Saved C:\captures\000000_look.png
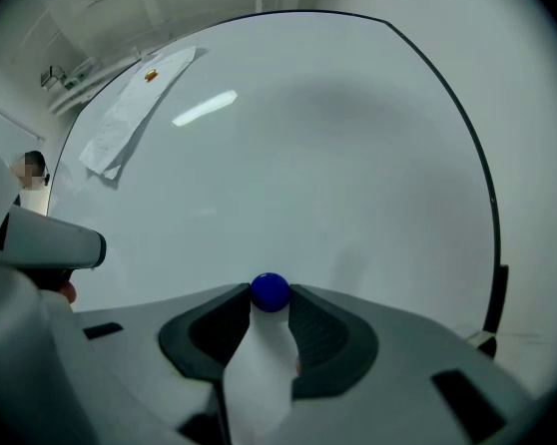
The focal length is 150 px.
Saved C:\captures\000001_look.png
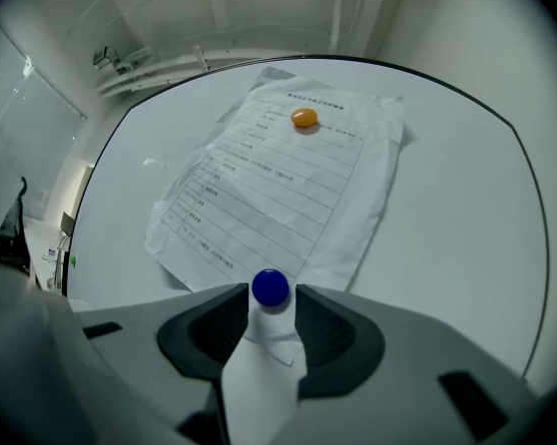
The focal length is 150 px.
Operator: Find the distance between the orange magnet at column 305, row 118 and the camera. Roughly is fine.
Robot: 0.14 meters
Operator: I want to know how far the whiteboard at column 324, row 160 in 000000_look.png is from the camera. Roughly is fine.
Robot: 0.12 meters
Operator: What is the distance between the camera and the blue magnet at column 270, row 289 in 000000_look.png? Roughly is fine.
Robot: 0.11 meters
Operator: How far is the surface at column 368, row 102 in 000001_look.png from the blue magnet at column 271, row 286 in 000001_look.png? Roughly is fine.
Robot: 0.23 meters
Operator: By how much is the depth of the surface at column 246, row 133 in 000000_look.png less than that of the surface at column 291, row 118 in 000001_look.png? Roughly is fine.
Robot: 0.02 meters
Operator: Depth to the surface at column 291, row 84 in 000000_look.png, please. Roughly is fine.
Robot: 0.13 meters
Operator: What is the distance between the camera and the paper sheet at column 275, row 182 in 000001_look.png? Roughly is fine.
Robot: 0.14 meters
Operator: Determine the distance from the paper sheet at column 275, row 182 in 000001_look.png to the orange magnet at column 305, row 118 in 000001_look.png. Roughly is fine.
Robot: 0.08 meters
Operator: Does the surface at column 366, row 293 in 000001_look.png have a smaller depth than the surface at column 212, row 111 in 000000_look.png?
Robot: Yes
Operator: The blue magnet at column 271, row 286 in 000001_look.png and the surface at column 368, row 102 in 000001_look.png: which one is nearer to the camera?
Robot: The blue magnet at column 271, row 286 in 000001_look.png
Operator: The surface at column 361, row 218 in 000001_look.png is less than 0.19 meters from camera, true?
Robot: Yes
